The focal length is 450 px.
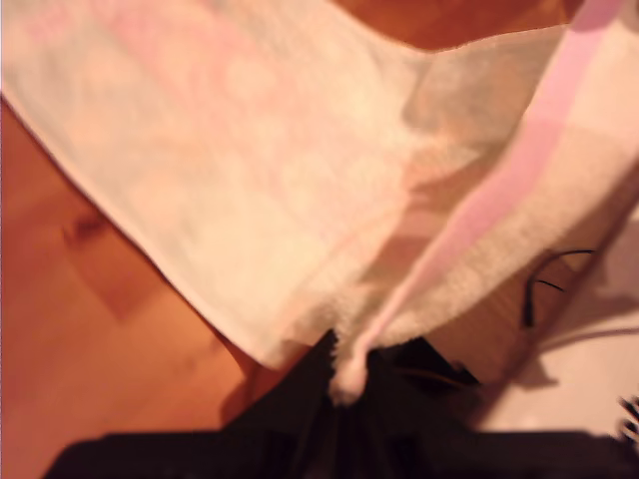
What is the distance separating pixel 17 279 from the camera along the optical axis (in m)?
0.234

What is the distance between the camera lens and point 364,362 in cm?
10.7

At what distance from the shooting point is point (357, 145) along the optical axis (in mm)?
300

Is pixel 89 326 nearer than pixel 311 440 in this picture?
No

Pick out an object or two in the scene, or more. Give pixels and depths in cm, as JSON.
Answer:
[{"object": "tea towel", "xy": [251, 150], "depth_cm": 29.0}]

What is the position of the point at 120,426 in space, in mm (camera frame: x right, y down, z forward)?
(-103, 87, 222)

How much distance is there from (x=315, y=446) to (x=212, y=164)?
226 mm

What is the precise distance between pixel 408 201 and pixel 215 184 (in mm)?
120

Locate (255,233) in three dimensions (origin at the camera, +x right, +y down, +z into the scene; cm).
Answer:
(-4.6, -1.0, 27.1)

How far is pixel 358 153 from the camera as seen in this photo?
298mm

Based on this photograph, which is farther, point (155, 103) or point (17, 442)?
point (155, 103)

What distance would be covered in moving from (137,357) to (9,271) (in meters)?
0.079

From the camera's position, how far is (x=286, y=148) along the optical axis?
29.4 centimetres

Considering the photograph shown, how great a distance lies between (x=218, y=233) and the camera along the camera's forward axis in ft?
0.880

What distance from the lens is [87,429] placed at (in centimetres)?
21.9

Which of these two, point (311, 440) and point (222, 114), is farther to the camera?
point (222, 114)

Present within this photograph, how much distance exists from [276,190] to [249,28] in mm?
118

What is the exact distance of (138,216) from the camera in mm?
265
